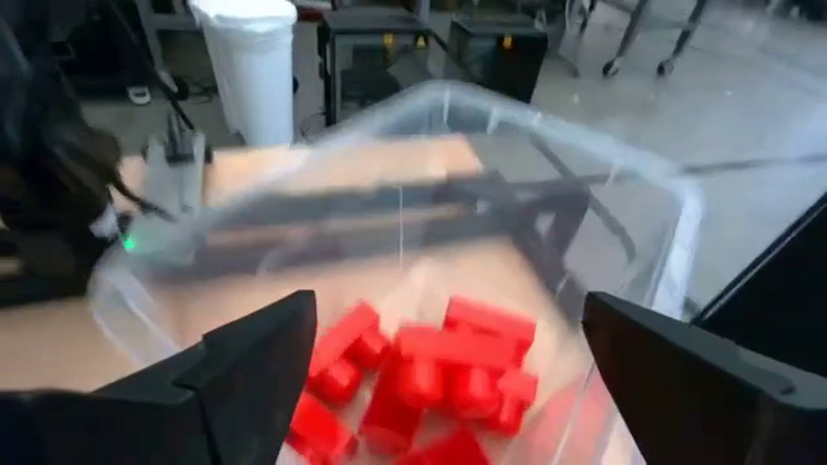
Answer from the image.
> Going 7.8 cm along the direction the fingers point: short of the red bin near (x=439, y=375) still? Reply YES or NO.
YES
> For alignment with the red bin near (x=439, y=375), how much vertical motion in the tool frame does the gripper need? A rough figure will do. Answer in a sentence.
Moving 11 cm down aligns it.
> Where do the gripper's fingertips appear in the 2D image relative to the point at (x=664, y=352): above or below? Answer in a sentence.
The gripper's fingertips appear above the point at (x=664, y=352) in the 2D image.
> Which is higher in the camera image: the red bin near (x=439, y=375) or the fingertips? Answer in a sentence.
In the camera image, the fingertips appear higher than the red bin near (x=439, y=375).
